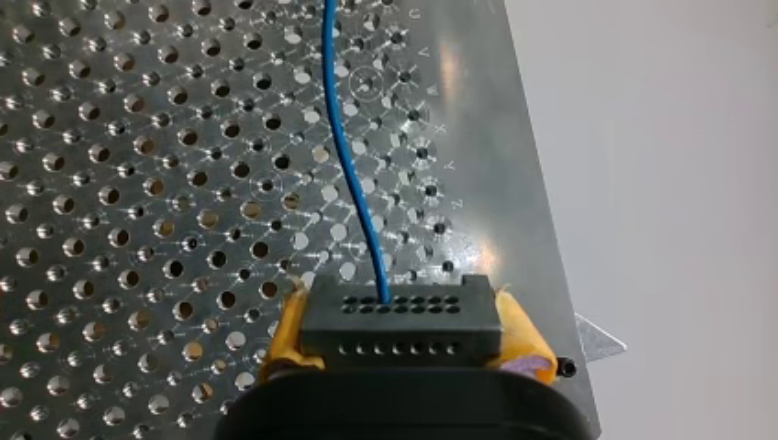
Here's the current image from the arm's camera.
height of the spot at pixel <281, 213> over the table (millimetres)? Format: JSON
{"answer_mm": 0}
